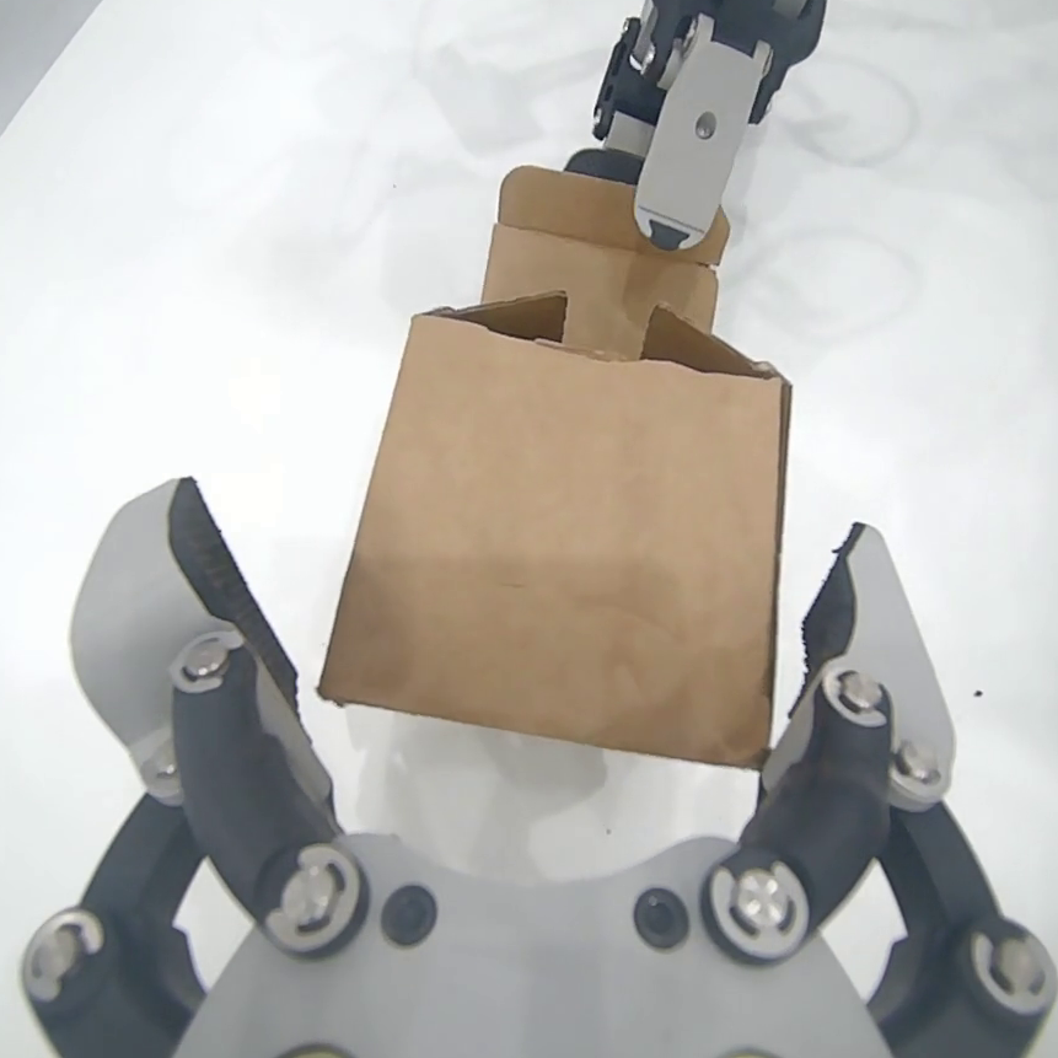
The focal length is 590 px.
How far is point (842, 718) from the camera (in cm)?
7.9
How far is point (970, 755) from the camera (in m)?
0.179
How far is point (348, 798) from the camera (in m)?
0.168
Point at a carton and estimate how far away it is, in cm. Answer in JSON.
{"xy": [572, 526], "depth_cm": 11.3}
